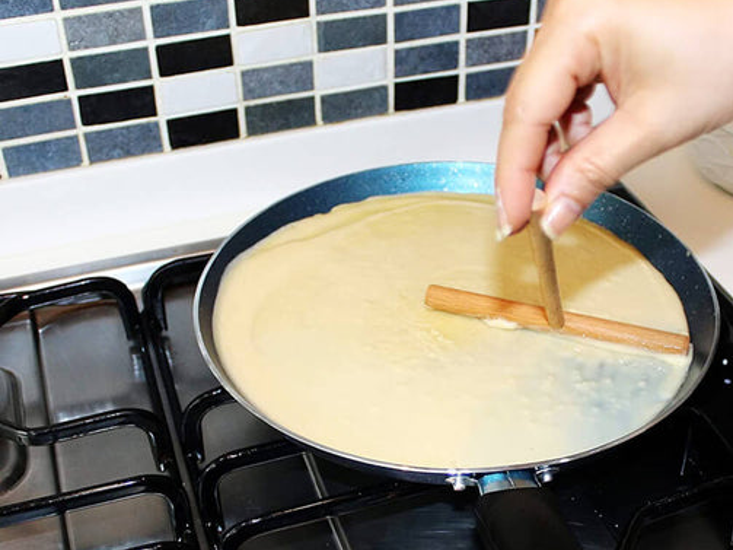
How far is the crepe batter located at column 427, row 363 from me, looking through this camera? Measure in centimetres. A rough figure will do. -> Somewhere near 80 cm.
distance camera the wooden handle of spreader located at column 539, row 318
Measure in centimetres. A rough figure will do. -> Roughly 82 cm.
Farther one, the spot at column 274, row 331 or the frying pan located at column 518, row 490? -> The spot at column 274, row 331, by depth.
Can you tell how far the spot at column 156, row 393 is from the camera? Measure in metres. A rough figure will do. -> I'd estimate 0.82 m.
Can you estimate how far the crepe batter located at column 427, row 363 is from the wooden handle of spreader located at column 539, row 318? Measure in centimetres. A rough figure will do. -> Best guess: 6 cm.
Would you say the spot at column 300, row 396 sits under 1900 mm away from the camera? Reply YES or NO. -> YES
